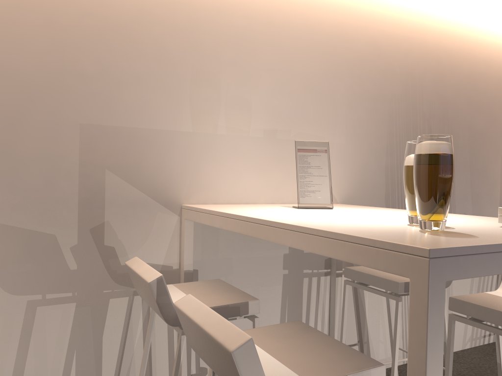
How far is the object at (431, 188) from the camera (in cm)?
119.9
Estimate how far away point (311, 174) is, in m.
2.054
